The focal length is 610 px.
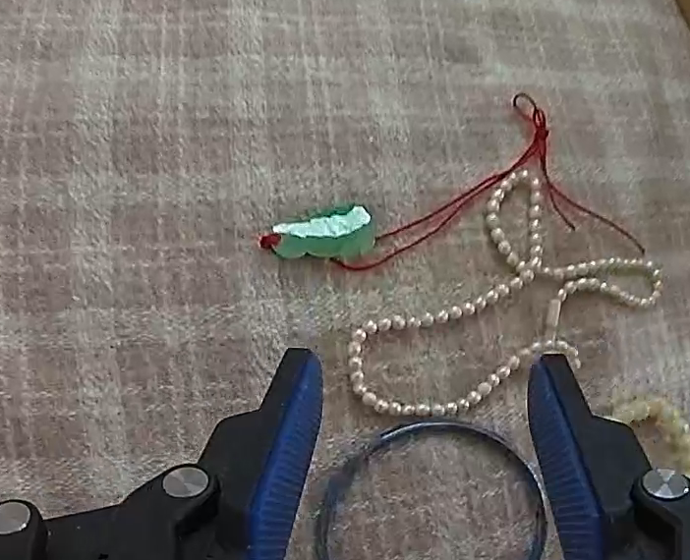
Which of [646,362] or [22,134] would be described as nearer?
[22,134]

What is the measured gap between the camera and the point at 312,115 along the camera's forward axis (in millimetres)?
188

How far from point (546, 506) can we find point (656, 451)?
0.05m

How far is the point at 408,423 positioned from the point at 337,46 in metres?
0.13

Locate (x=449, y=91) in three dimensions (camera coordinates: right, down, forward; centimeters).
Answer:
(3.6, -6.6, 20.4)

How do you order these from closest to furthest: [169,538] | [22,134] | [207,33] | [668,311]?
[169,538] < [22,134] < [207,33] < [668,311]

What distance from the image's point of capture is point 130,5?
0.18m

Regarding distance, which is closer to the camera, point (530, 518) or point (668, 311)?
point (530, 518)

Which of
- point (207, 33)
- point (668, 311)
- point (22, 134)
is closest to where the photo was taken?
point (22, 134)

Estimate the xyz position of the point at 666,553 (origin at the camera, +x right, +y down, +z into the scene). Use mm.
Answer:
(39, 36, 63)

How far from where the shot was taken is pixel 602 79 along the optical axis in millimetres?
226

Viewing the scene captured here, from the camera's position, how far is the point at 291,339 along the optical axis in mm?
172

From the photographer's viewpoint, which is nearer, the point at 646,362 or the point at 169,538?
the point at 169,538

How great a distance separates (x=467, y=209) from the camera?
0.638 feet

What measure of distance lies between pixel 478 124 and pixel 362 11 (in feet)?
0.19

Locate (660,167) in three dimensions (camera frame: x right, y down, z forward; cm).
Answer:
(12.9, -4.5, 22.3)

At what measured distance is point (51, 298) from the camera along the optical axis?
156 mm

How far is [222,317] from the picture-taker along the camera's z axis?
16.8 cm

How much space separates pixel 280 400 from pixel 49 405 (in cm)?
8.3

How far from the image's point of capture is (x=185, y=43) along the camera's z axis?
183mm

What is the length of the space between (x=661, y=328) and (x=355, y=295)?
4.67 inches

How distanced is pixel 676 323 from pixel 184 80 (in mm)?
197

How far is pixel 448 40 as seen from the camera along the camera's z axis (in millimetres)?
210
